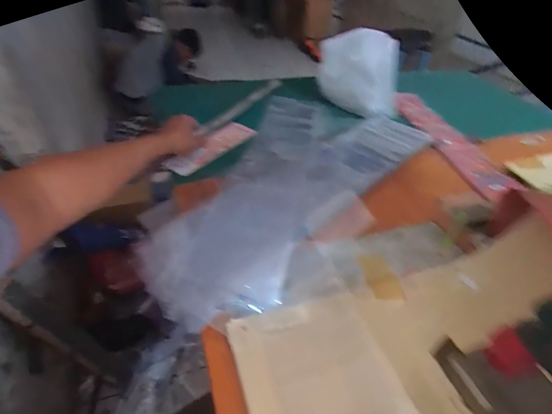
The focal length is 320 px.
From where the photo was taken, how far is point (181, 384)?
1.13 metres

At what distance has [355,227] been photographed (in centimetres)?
56.2

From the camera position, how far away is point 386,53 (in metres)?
0.96

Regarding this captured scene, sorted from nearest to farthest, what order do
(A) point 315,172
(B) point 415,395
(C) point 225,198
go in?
1. (B) point 415,395
2. (C) point 225,198
3. (A) point 315,172

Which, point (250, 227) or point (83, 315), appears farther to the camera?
point (83, 315)

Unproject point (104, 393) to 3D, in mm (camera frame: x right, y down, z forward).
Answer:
(-597, 647, 1116)

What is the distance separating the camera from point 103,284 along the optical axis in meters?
1.12

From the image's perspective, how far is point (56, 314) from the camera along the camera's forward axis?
2.729 ft

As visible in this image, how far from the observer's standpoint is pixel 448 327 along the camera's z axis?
1.433 feet

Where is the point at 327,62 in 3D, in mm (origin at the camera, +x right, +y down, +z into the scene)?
(149, -420, 935)

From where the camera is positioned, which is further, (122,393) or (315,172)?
(122,393)

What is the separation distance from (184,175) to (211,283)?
1.033 ft

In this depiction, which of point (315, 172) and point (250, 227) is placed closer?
point (250, 227)

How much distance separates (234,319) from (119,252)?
78.9 centimetres

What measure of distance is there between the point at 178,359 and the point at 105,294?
35.0 cm

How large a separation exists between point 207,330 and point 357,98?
2.845 ft

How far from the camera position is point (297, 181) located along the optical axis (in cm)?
60.2

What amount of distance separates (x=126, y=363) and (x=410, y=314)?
1112mm

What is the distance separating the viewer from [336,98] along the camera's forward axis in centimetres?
100.8

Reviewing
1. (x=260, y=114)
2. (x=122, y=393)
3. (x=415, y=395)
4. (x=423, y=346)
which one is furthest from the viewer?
(x=122, y=393)

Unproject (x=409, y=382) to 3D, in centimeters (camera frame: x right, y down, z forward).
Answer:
(15.7, 20.6, 37.7)

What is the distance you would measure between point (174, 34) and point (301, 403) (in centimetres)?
234.8

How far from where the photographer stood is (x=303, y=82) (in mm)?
1161
